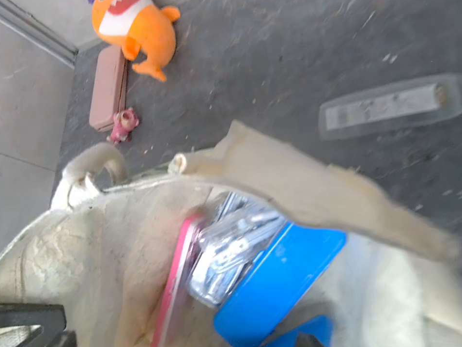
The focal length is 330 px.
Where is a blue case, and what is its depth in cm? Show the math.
Position in the image: (291, 263)
Edge pixels: (254, 261), (299, 299)
Size in the image = √((299 − 254)² + (299 − 261)²) = 59 px
Actual size ≈ 5.1 cm
Distance from the camera = focal length × actual size ÷ size in the image = 330 × 5.1 ÷ 59 = 28.5 cm
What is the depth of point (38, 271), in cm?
21.9
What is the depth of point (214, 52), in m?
0.534
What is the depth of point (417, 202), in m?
0.325
